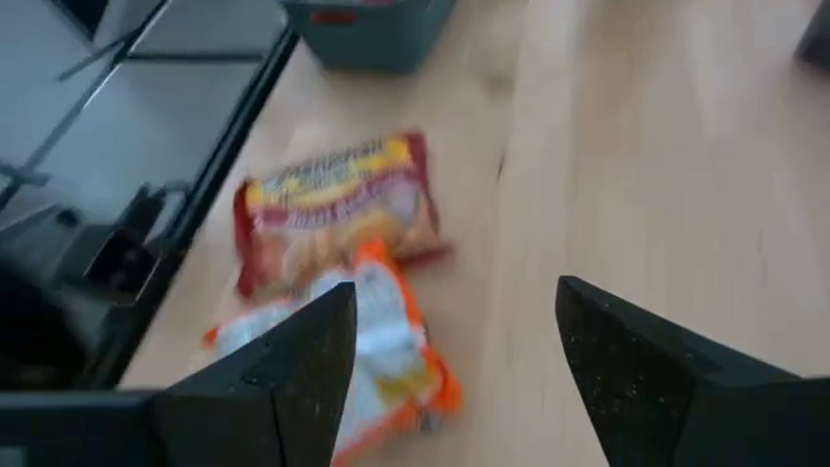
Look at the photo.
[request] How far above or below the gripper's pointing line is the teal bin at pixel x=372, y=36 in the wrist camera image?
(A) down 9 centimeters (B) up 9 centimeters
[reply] (B)
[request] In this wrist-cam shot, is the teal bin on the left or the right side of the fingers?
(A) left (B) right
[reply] (A)
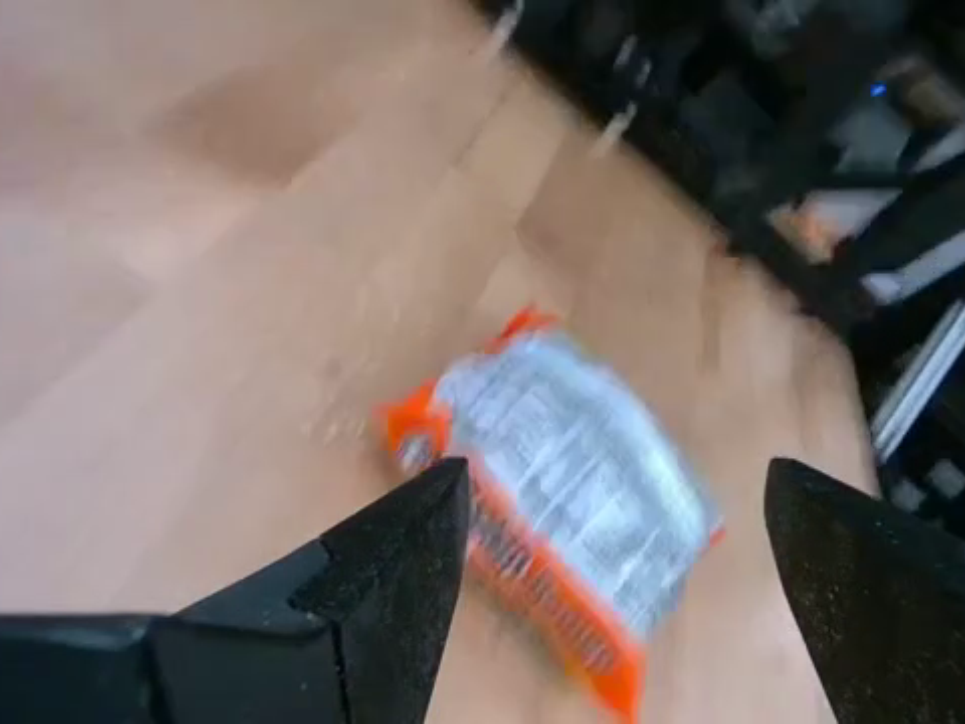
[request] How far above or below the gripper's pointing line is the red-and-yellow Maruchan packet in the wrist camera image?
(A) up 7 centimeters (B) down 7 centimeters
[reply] (B)
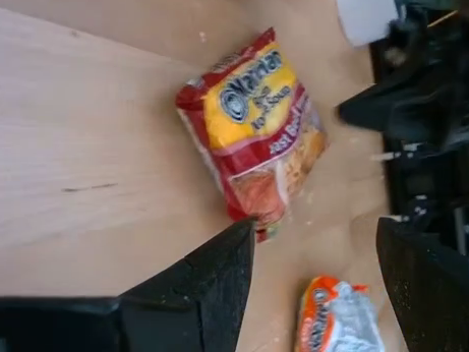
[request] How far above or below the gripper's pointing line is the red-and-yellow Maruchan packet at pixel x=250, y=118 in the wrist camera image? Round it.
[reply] up 2 centimeters
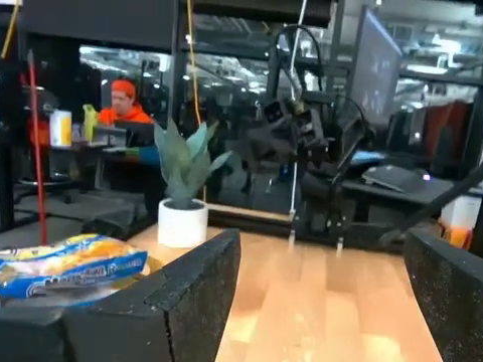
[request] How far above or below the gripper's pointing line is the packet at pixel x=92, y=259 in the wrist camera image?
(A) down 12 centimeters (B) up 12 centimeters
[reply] (A)
